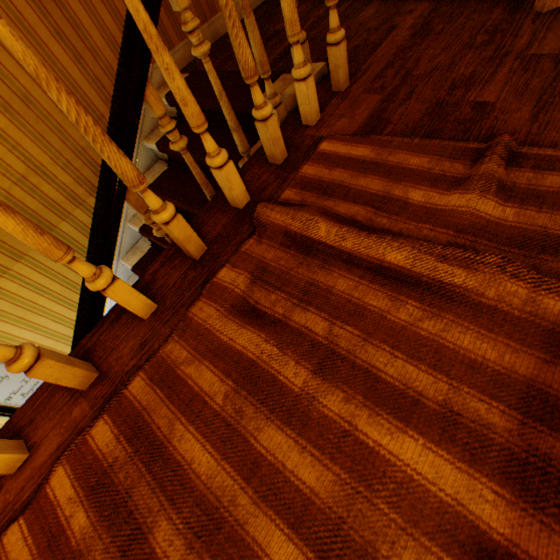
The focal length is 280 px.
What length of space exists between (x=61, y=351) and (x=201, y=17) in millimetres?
3614

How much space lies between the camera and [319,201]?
3.97 feet

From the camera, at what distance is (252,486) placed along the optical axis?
0.74 meters

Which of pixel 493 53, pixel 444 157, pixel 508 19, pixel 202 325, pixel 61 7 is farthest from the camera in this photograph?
pixel 61 7

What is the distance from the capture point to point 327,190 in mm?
1264

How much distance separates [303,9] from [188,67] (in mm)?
1226

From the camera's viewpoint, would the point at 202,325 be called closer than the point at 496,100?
Yes

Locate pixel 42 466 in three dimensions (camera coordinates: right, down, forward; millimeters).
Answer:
(-838, 659, 988)

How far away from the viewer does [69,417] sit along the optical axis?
1.06 meters

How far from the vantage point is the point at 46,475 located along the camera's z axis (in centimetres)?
97

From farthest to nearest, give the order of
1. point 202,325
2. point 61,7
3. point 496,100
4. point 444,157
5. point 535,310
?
point 61,7 → point 496,100 → point 444,157 → point 202,325 → point 535,310

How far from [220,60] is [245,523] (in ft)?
10.8

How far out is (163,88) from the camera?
2.64 meters

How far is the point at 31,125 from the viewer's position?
2.09 m

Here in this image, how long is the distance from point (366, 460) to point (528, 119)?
147cm

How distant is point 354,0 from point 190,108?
8.06 feet

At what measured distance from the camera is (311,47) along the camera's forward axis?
2164 millimetres

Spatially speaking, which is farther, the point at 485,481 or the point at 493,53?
the point at 493,53

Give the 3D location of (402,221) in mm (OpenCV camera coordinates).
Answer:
(461, -220, 1059)

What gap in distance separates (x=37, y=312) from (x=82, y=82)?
79.4 inches

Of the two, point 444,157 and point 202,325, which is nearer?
point 202,325

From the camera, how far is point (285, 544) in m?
0.67

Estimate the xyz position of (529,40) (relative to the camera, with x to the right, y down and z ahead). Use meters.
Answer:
(1.28, -1.23, 1.44)
